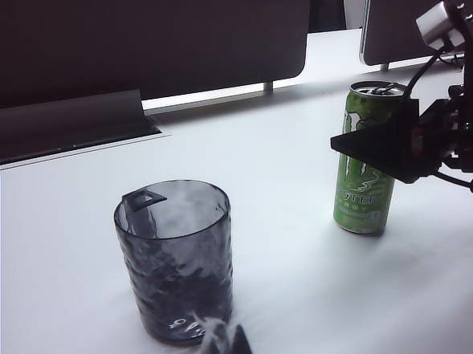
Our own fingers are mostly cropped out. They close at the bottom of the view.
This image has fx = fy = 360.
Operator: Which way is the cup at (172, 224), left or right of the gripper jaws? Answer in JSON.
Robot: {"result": "left"}
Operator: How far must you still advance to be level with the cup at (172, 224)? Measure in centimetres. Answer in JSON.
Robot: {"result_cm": 17.9}
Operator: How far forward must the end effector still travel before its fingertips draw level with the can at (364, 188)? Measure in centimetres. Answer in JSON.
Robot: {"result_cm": 24.2}
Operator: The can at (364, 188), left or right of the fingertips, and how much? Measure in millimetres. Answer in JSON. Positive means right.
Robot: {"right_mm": 103}
